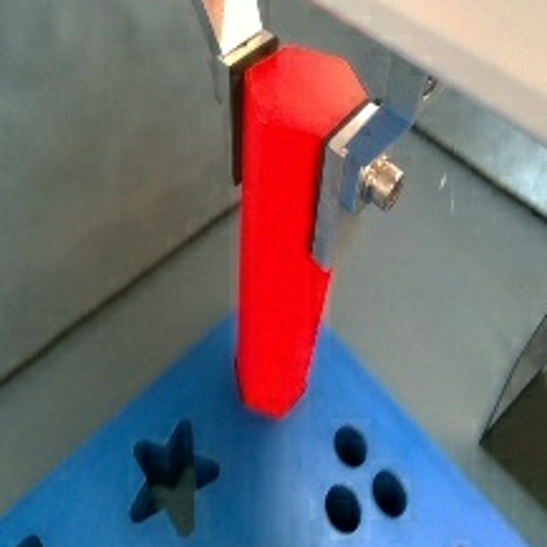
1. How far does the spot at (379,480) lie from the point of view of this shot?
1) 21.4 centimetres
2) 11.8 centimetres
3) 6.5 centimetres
1
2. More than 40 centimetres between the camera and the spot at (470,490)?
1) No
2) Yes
1
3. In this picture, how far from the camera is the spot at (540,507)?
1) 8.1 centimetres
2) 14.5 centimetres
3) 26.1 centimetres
3
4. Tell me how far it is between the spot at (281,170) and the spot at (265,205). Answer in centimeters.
1.2 centimetres
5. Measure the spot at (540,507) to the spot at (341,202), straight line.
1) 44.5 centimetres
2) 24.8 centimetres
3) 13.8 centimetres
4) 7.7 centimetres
2
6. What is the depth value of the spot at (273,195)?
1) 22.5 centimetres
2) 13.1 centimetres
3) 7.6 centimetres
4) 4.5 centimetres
2
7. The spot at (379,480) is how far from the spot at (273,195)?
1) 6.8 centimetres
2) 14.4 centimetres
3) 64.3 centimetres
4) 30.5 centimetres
2
